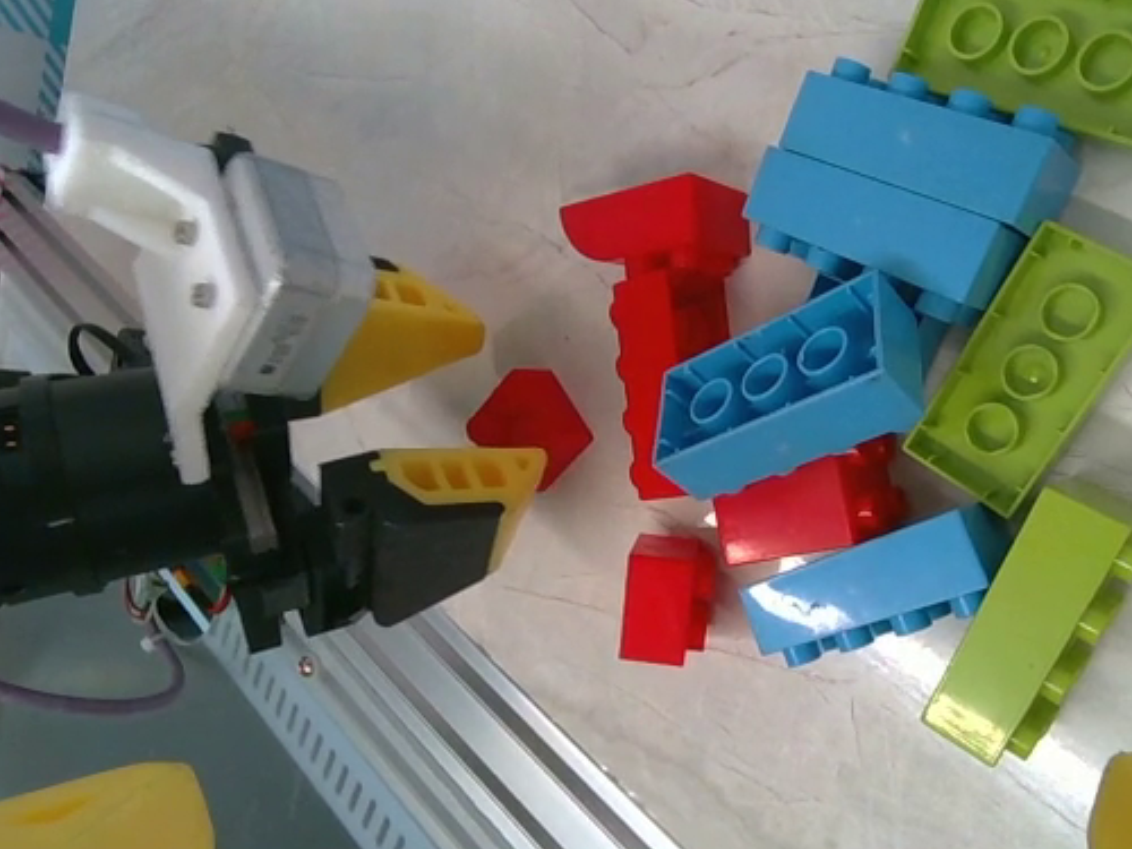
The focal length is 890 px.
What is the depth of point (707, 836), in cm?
28.7
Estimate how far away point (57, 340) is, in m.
0.563
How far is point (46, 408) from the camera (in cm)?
22.5
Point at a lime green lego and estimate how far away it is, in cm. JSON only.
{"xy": [1092, 48], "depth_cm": 19.7}
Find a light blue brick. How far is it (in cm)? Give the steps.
Location: (827, 376)
Edges: (659, 432), (918, 341)
Apparent size = √((918 - 659)² + (432 - 341)²) = 275 px
True size ≈ 6.6 cm
Depth = focal length × true size / apparent size = 890 × 6.6 / 275 = 21.4 cm
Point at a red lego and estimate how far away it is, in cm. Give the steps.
Location: (530, 410)
Edges: (494, 392), (574, 459)
Apparent size = √((574 - 494)² + (459 - 392)²) = 104 px
True size ≈ 3.5 cm
Depth = focal length × true size / apparent size = 890 × 3.5 / 104 = 30.0 cm
